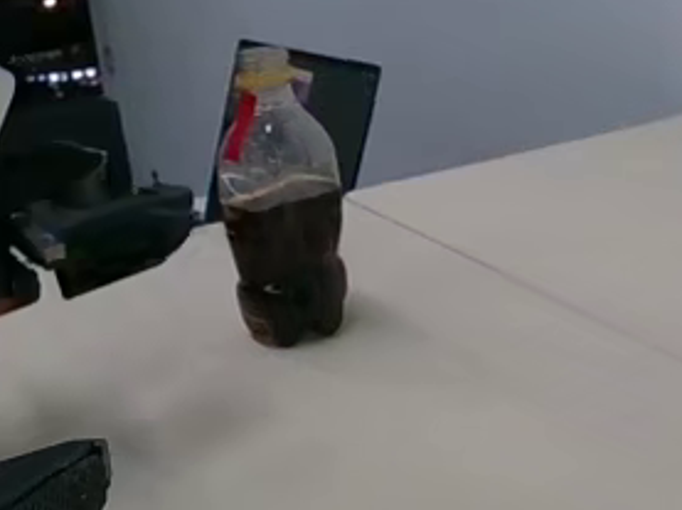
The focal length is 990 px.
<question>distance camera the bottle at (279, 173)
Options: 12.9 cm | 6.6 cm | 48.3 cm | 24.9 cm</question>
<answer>48.3 cm</answer>
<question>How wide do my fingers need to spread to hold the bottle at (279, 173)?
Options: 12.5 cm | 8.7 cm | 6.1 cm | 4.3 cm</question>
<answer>6.1 cm</answer>
